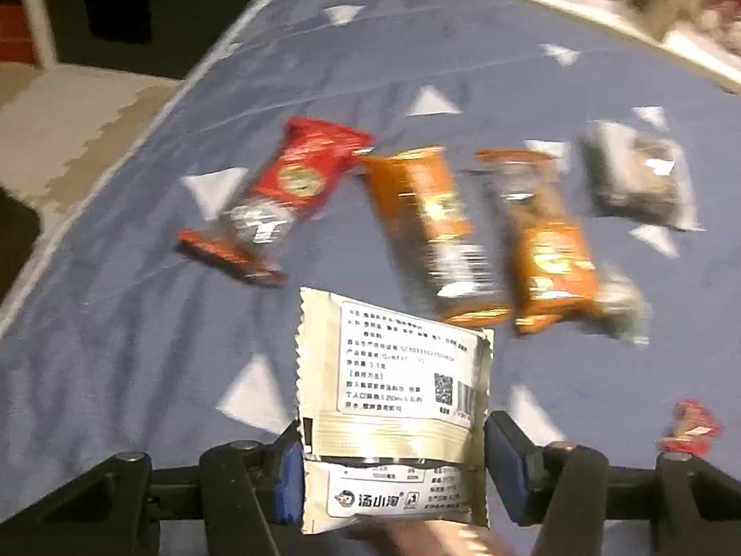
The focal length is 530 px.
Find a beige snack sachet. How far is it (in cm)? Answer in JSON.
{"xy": [396, 386], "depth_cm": 13.5}
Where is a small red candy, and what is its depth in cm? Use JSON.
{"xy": [691, 424], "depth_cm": 28.9}
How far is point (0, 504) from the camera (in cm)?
19.1
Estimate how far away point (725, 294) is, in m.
0.359
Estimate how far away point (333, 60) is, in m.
0.411
